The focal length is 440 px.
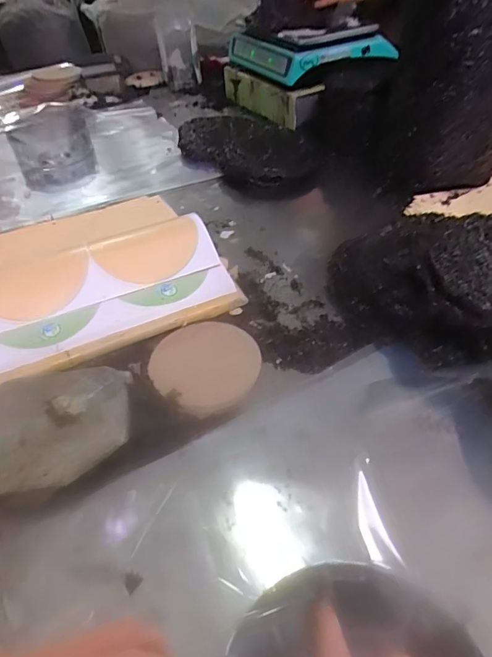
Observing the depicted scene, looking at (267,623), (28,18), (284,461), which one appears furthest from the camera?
(28,18)

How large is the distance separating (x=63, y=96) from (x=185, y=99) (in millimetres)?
358

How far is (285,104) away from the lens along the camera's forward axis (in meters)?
1.06

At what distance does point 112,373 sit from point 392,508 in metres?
0.34

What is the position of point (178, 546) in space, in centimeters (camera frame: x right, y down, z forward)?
(-6.2, 19.8, 40.1)

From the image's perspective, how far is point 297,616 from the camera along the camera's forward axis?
31.5 cm

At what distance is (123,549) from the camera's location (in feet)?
1.32

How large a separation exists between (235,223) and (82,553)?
1.888ft

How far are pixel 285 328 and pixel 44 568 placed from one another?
0.38m

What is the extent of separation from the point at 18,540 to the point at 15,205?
0.85 m

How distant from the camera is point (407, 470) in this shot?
0.45 m

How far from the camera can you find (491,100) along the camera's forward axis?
0.70 meters

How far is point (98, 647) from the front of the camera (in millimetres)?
250

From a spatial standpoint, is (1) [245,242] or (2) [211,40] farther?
(2) [211,40]

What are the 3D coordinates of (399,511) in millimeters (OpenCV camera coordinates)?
(147, 175, 421)

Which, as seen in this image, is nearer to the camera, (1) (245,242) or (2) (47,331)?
(2) (47,331)

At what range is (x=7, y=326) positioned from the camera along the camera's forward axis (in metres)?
0.56

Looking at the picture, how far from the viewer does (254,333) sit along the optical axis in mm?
596

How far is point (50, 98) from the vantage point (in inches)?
49.80

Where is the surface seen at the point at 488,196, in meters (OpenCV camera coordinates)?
(0.436, -0.237, 0.792)

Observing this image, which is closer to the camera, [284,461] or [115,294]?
[284,461]

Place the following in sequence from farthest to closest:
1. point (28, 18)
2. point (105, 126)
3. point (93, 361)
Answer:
point (28, 18)
point (105, 126)
point (93, 361)

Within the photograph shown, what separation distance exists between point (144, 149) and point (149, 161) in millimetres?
109
